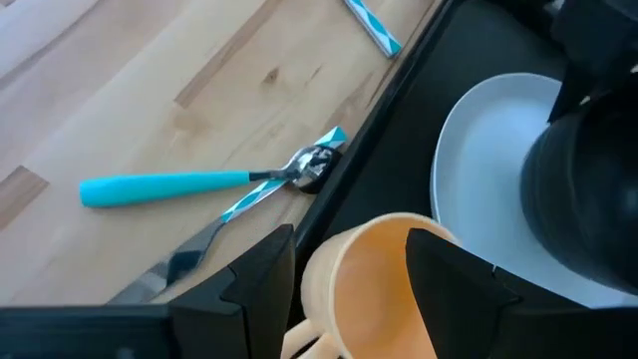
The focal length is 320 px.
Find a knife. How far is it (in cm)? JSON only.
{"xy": [171, 269], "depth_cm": 22.2}
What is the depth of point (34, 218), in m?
0.209
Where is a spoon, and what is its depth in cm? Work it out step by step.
Pixel: (114, 190)
Edge pixels: (80, 184), (333, 168)
Span in pixels = √((333 - 80)² + (184 - 168)²) = 254 px
True span ≈ 17.7 cm
Depth = focal length × true span / span in pixels = 320 × 17.7 / 254 = 22.3 cm
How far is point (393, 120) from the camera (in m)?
0.298
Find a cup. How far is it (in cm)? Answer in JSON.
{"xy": [364, 320], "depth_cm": 23.6}
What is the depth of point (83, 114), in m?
0.231
